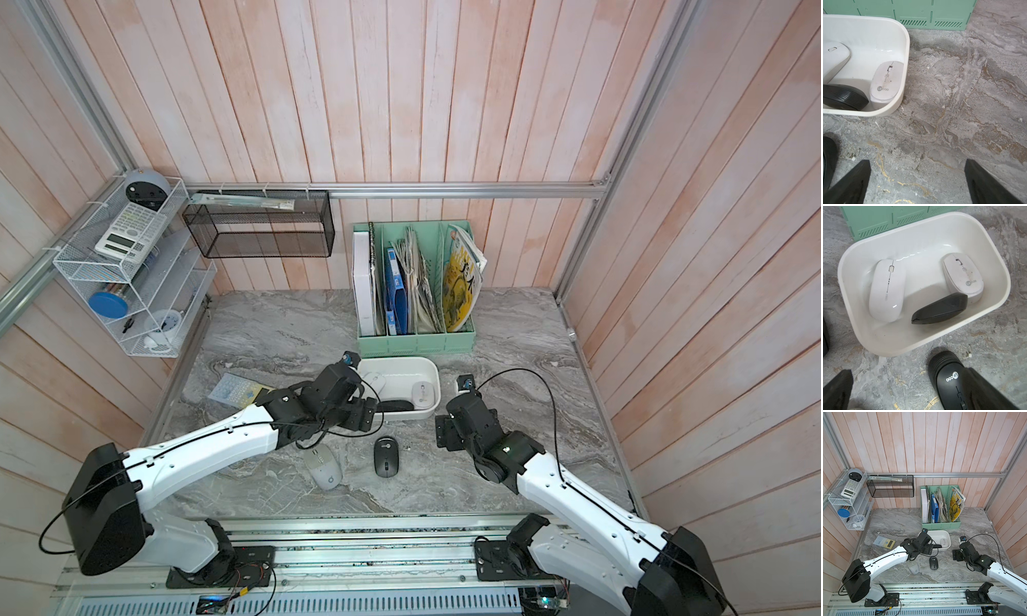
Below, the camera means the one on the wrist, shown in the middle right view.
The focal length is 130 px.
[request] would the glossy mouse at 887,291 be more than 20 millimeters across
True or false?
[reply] true
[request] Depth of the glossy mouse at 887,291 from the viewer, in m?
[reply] 0.209 meters
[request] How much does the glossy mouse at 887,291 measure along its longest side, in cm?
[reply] 10.6 centimeters
